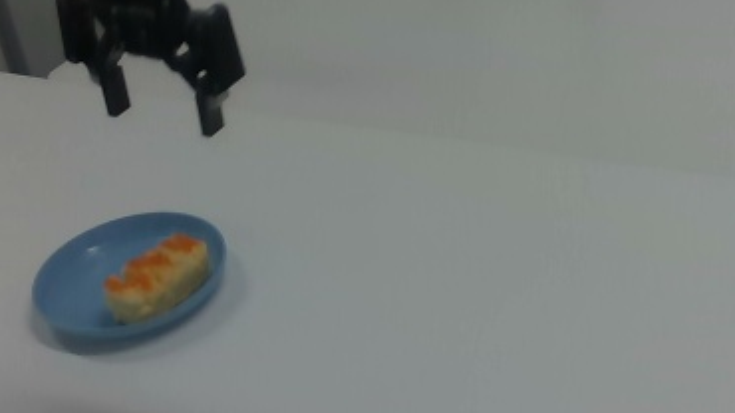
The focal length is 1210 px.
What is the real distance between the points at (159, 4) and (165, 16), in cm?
0.9
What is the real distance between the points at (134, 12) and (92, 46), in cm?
8.0
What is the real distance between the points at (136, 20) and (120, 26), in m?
0.013
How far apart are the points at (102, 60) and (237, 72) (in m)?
0.115
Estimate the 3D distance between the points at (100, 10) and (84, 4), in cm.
2.2
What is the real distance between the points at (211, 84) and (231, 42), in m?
0.035
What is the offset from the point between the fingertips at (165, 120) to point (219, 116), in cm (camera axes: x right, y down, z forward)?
4.8, -0.1, -3.5
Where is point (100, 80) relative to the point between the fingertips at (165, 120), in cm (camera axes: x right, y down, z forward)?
-5.0, -3.1, -0.5
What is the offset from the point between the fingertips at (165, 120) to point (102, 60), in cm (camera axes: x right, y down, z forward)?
-4.5, -4.5, -2.0
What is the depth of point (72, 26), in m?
0.924
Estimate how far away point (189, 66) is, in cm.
88.9
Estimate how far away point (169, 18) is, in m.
0.873
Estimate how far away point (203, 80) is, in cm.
89.2
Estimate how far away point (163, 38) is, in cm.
88.5
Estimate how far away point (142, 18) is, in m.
0.886
